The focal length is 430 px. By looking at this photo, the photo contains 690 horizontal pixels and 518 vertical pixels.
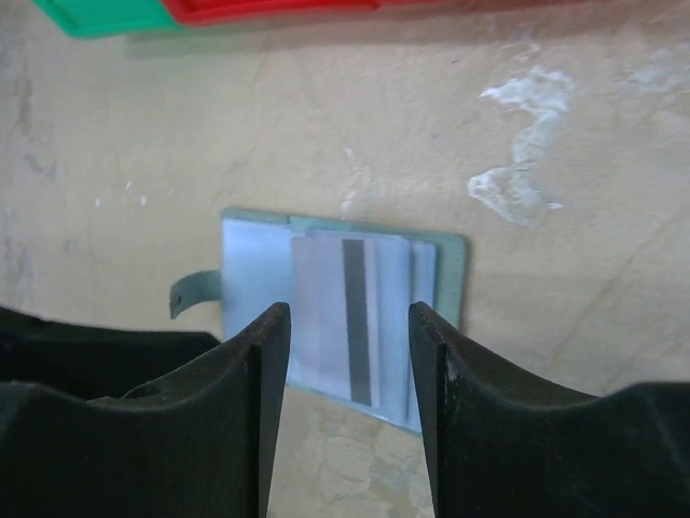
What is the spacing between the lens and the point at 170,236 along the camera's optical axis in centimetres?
30.8

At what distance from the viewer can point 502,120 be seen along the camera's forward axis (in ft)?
0.55

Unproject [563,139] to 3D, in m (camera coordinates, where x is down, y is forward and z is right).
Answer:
(-0.047, 0.158, 0.079)

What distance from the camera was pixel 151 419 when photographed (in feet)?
0.16

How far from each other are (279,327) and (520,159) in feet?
0.38

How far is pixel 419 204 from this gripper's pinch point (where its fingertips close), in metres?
0.07

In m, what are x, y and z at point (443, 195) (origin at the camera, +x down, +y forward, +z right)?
(-0.031, 0.188, 0.041)

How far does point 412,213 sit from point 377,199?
0.064 ft

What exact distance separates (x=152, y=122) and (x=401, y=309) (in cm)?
22.9

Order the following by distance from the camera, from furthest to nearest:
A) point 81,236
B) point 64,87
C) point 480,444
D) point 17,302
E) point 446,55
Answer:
point 17,302, point 81,236, point 64,87, point 446,55, point 480,444

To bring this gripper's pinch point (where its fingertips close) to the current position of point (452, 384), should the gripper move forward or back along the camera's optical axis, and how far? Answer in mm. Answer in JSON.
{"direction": "back", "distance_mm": 64}

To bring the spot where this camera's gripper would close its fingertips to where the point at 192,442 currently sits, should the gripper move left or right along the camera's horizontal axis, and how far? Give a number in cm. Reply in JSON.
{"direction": "left", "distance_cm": 2.1}

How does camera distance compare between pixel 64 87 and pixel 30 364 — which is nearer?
pixel 30 364

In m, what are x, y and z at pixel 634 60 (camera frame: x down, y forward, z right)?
(-0.069, 0.142, 0.096)

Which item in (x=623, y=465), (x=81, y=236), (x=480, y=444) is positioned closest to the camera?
(x=623, y=465)

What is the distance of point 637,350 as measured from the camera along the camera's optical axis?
156mm

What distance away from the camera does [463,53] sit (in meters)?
0.17

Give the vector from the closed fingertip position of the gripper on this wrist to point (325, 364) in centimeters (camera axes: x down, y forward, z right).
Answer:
(3.8, 8.1, -1.4)

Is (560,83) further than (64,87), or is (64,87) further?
(64,87)

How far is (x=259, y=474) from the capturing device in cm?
9.9

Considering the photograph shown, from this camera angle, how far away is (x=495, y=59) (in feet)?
0.54

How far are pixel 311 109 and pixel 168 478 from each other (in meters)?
0.20

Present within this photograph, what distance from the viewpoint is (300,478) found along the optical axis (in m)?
0.28

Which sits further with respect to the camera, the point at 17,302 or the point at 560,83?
the point at 17,302

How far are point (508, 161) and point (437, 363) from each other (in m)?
0.10

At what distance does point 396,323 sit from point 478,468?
5.07 inches

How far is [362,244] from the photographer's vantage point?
202mm
